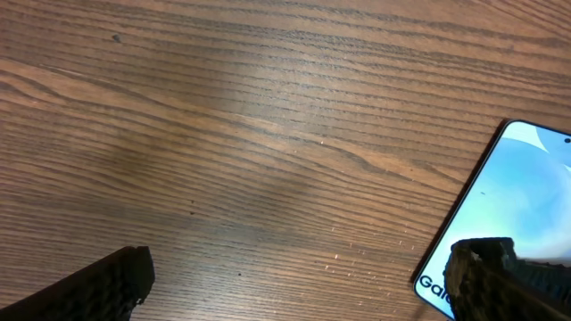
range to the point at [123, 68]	6.7 in
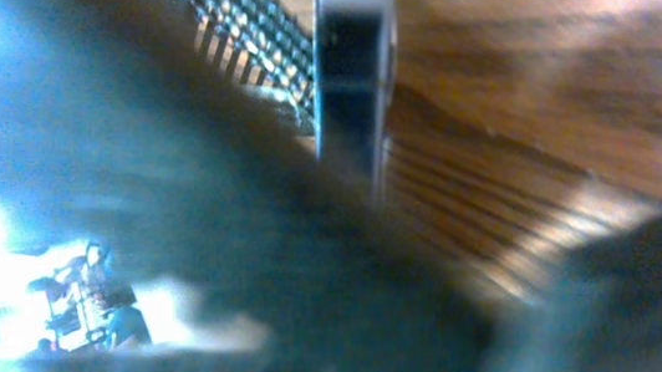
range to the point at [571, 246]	3.3 in
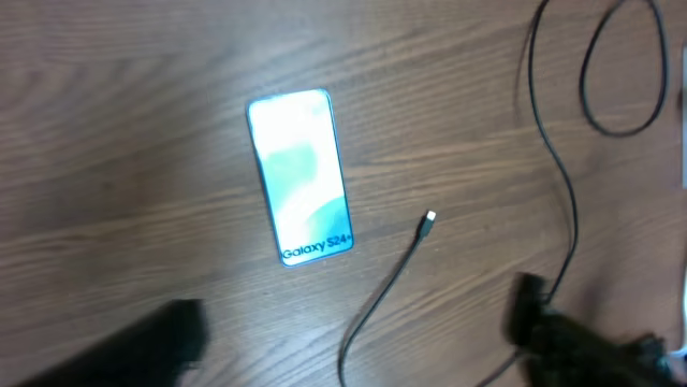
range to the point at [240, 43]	11.9 in
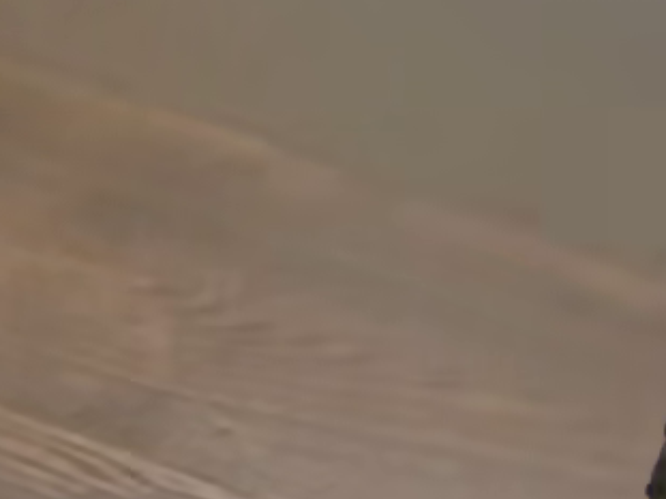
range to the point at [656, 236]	25.3 in
